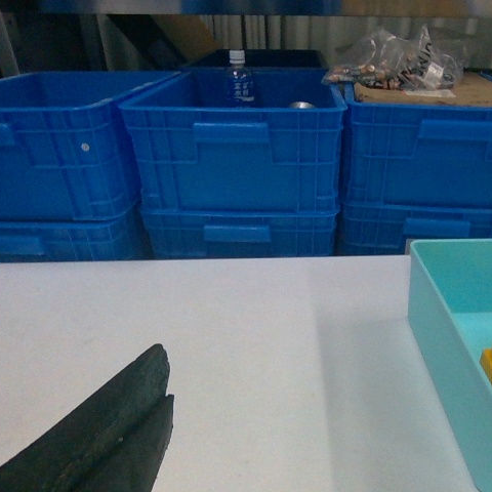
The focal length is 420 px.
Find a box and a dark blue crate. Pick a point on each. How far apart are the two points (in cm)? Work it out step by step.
Box: at (383, 230), depth ~ 68.7 cm
Dark blue crate: at (180, 235), depth ~ 65.5 cm
Difference in the image plane ~ 32.5 cm
Depth difference = 68.7 - 65.5 = 3.2 cm
Distance = sqrt(difference in the image plane**2 + depth difference**2) = sqrt(32.5**2 + 3.2**2) = 32.7 cm
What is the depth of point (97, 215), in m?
0.59
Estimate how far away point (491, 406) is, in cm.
27.3
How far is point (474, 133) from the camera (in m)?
0.59
